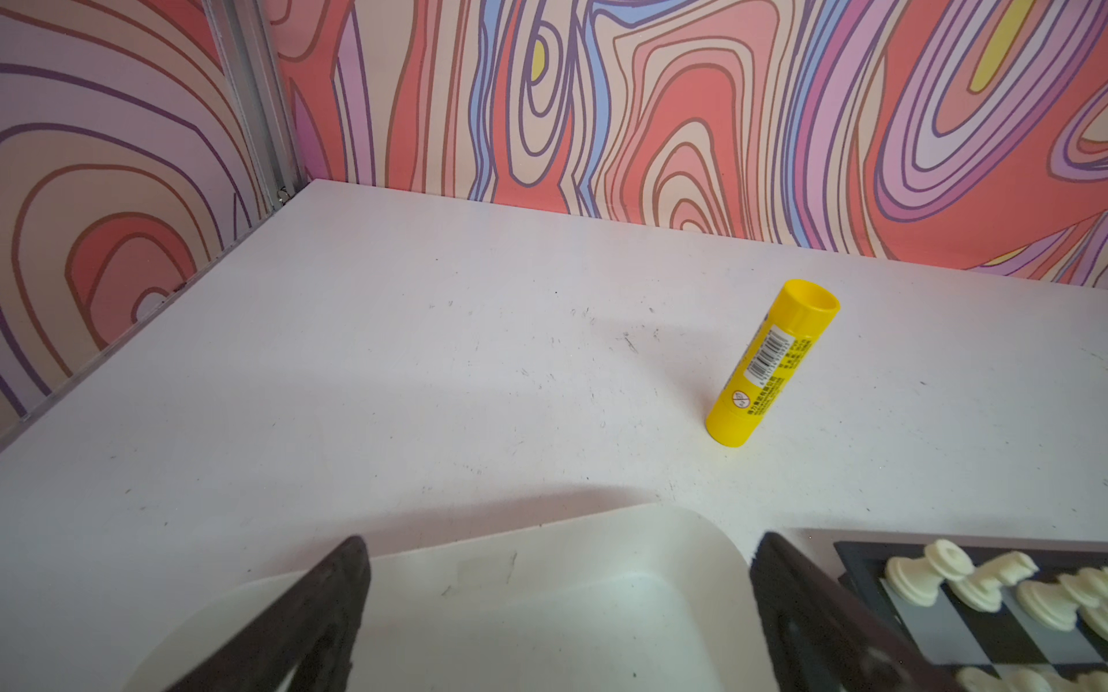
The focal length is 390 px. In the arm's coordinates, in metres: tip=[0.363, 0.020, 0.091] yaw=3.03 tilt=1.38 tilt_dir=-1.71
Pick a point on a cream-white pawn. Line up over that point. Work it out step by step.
Cream-white pawn: pixel (917, 578)
Going straight down, the gripper lands at: (519, 669)
Gap right in the picture ≈ 0.158 m
Gap up in the picture ≈ 0.025 m
Picture right, in the arm's axes = (cos(yaw), sin(yaw)) = (cos(3.03), sin(3.03)) = (-0.994, 0.111)
Picture up, in the arm's axes = (-sin(yaw), cos(yaw)) = (-0.111, -0.994)
Move = gap right × picture right + gap up × picture up = 0.158 × (-0.994, 0.111) + 0.025 × (-0.111, -0.994) = (-0.160, -0.007) m
Goal = tip + move = (0.363, 0.020) + (-0.160, -0.007) = (0.203, 0.013) m
Distance to move = √((-0.160)² + (-0.007)²) = 0.160 m
Already lined up (within 0.02 m)? 0.160 ≥ 0.02, so no
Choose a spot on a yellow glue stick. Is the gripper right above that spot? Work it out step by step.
Yellow glue stick: pixel (805, 306)
Going straight down, the gripper lands at: (519, 669)
Gap right in the picture ≈ 0.113 m
Gap up in the picture ≈ 0.103 m
Picture right, in the arm's axes = (cos(yaw), sin(yaw)) = (cos(3.03), sin(3.03)) = (-0.994, 0.111)
Picture up, in the arm's axes = (-sin(yaw), cos(yaw)) = (-0.111, -0.994)
Move = gap right × picture right + gap up × picture up = 0.113 × (-0.994, 0.111) + 0.103 × (-0.111, -0.994) = (-0.124, -0.090) m
Goal = tip + move = (0.363, 0.020) + (-0.124, -0.090) = (0.239, -0.070) m
Distance to move = √((-0.124)² + (-0.090)²) = 0.153 m
Lined up (within 0.02 m)? 0.153 ≥ 0.02, so no
